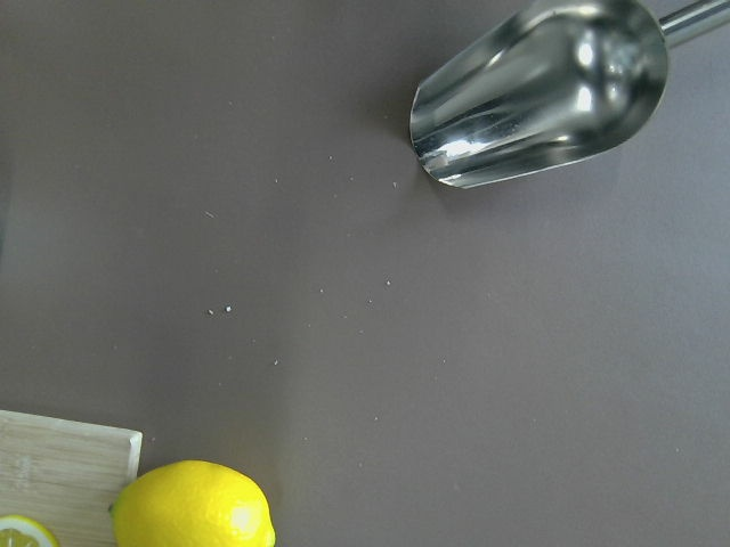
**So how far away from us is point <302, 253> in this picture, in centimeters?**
Around 34.2 cm.

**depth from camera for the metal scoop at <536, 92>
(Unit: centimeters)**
Around 32.5 cm.

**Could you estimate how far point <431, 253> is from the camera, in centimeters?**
Around 34.6 cm.

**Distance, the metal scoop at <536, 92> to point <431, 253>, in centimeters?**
Around 11.8 cm.

